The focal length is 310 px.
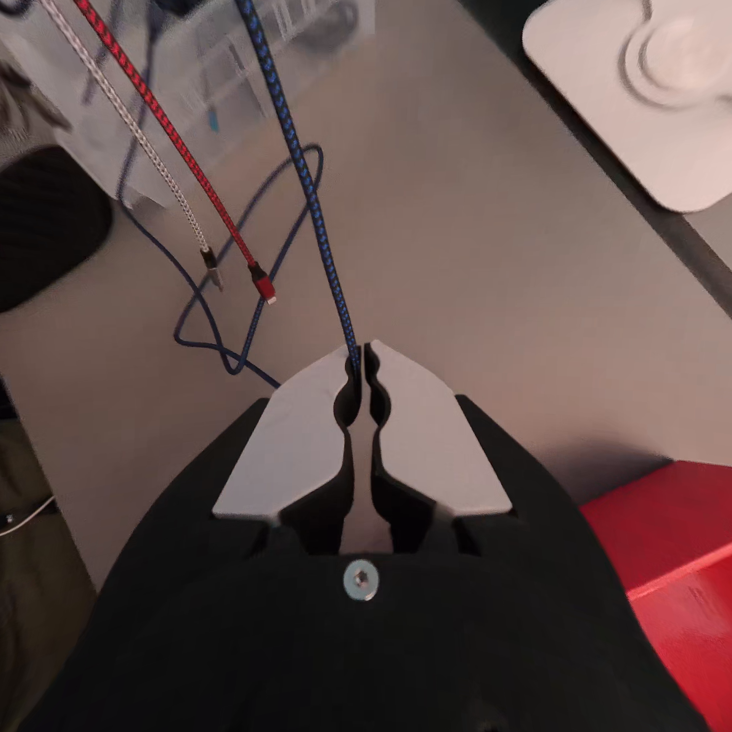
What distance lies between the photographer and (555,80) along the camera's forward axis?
267 millimetres

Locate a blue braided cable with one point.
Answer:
[301,166]

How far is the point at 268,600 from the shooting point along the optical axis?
0.157 feet

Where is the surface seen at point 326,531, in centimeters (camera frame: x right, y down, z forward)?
(-3.3, 13.9, 25.8)

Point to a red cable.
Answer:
(259, 277)

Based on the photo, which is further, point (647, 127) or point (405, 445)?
point (647, 127)

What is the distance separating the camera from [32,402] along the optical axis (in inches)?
11.97

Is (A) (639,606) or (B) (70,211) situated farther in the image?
(B) (70,211)

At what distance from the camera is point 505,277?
262 millimetres

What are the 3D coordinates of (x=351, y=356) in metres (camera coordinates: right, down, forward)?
(-0.006, -0.004, 0.118)

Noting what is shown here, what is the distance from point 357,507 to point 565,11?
0.47 m

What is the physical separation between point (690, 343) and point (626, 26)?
0.28 metres

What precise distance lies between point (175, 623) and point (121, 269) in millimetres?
363

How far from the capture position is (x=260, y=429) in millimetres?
85

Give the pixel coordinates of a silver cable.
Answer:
(207, 261)

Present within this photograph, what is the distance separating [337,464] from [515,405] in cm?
22.0

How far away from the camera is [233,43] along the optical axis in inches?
8.95

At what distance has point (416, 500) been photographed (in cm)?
6.7

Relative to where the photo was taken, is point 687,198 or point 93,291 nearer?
point 687,198

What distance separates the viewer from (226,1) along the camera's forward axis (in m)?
0.20
